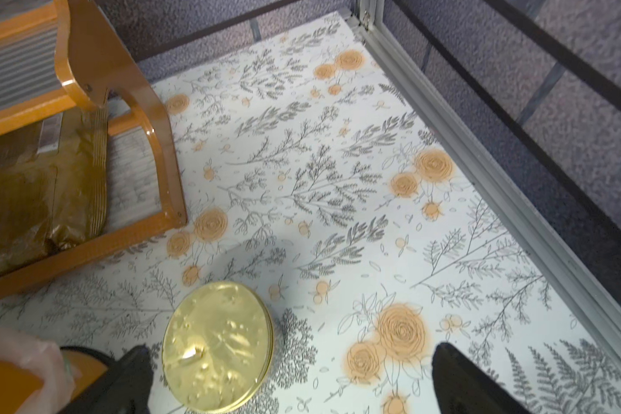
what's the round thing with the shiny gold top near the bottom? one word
tin
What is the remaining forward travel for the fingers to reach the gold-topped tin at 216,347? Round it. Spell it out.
Three inches.
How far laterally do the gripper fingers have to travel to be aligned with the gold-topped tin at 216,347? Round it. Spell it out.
Left by two inches.
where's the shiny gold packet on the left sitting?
in the wooden rack
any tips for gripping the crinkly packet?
squeeze gently, don't puncture it
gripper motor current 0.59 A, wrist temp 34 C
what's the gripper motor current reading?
0.59 A
